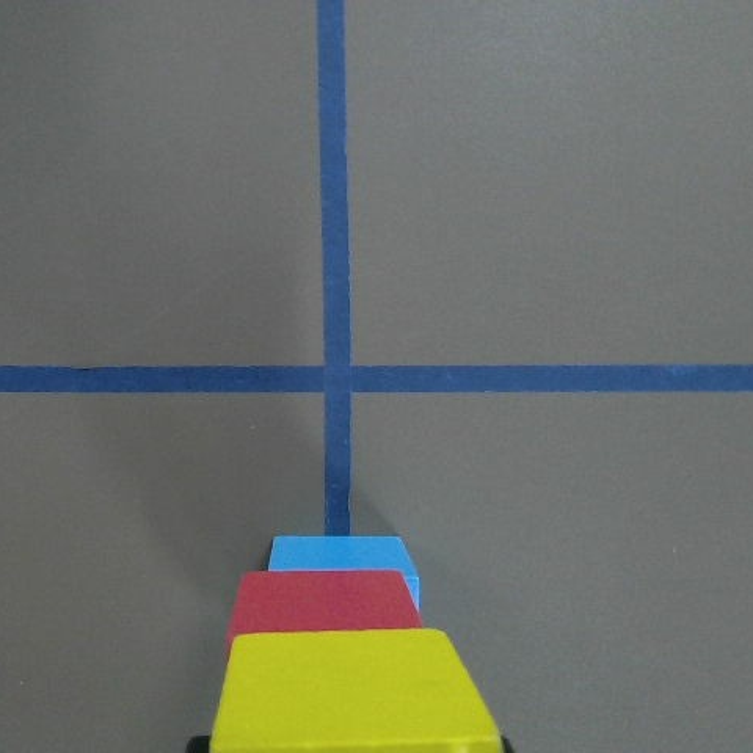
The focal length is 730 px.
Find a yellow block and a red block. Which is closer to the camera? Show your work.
Yellow block: at (350, 691), depth ≈ 14.2 cm
Red block: at (276, 600), depth ≈ 20.4 cm
Compare the depths: 14.2 < 20.4
Closer: yellow block
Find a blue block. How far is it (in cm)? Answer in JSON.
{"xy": [294, 552], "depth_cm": 25.9}
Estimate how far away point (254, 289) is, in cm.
27.2
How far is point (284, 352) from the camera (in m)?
0.273
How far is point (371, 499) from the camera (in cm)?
27.6
